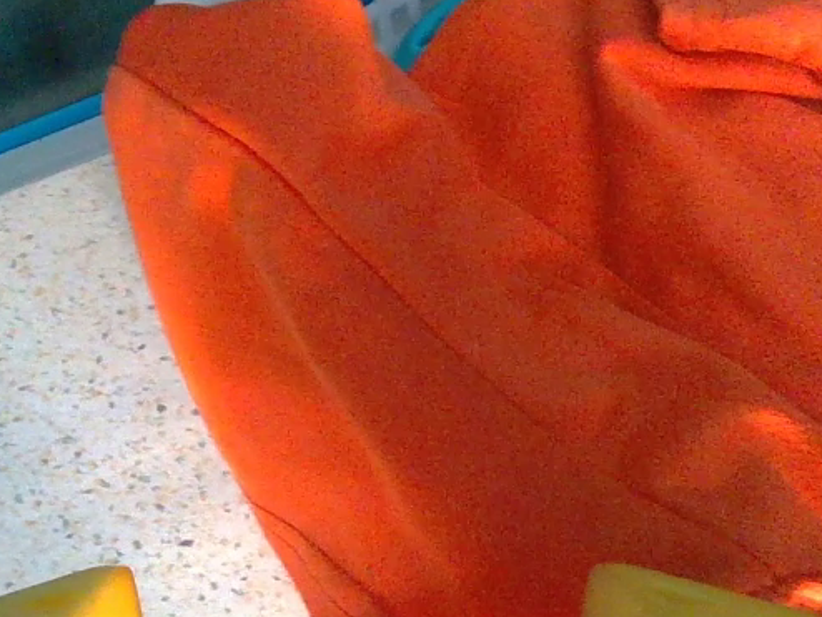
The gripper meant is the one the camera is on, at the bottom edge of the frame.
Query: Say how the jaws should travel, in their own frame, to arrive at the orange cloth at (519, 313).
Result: 3.5 cm to the right, 1.8 cm up and 6.4 cm forward.
